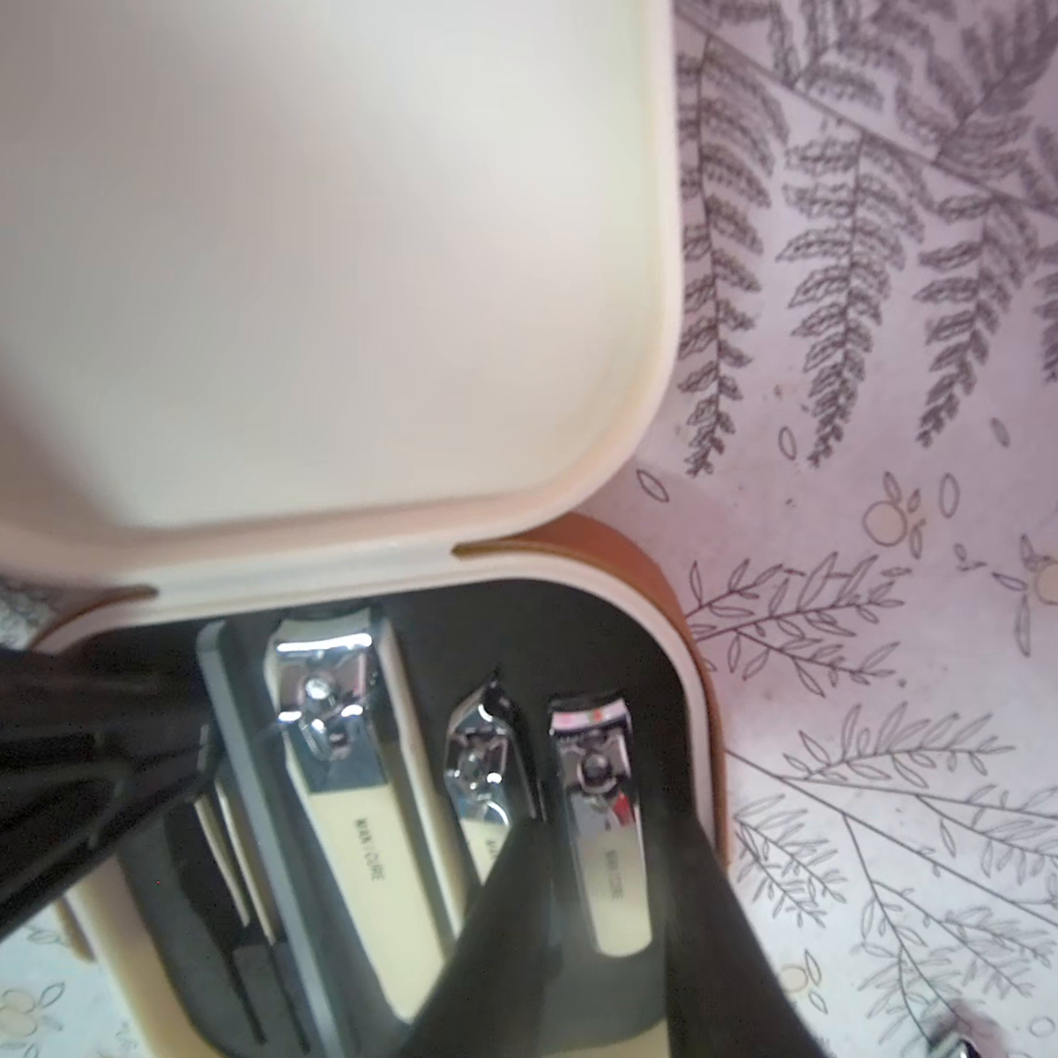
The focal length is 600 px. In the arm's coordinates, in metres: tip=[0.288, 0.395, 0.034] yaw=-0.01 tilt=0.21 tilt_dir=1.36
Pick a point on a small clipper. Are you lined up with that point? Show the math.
Small clipper: at (614, 892)
Going straight down, the gripper lands at: (606, 859)
Offset right in the picture: about 0.002 m
Offset up in the picture: about -0.007 m
Picture right, in the arm's axes = (cos(yaw), sin(yaw)) = (cos(-0.01), sin(-0.01)) = (1.000, -0.010)
Picture up, in the arm's axes = (-sin(yaw), cos(yaw)) = (0.010, 1.000)
Move = offset right * picture right + offset up * picture up = 0.002 * (1.000, -0.010) + (-0.007) * (0.010, 1.000) = (0.002, -0.007) m
Target = tip + move = (0.288, 0.395) + (0.002, -0.007) = (0.290, 0.388) m
Length of the move = sqrt(0.002^2 + (-0.007)^2) = 0.007 m
Lined up (within 0.02 m)? 0.007 < 0.02, so yes
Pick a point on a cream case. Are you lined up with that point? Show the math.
Cream case: at (222, 274)
Going straight down, the gripper lands at: (606, 859)
Offset right in the picture: about -0.044 m
Offset up in the picture: about 0.082 m
Picture right, in the arm's axes = (cos(yaw), sin(yaw)) = (cos(-0.01), sin(-0.01)) = (1.000, -0.010)
Picture up, in the arm's axes = (-sin(yaw), cos(yaw)) = (0.010, 1.000)
Move = offset right * picture right + offset up * picture up = -0.044 * (1.000, -0.010) + 0.082 * (0.010, 1.000) = (-0.043, 0.082) m
Target = tip + move = (0.288, 0.395) + (-0.043, 0.082) = (0.245, 0.477) m
Length of the move = sqrt((-0.043)^2 + 0.082^2) = 0.093 m
Lined up (within 0.02 m)? 0.093 >= 0.02, so no
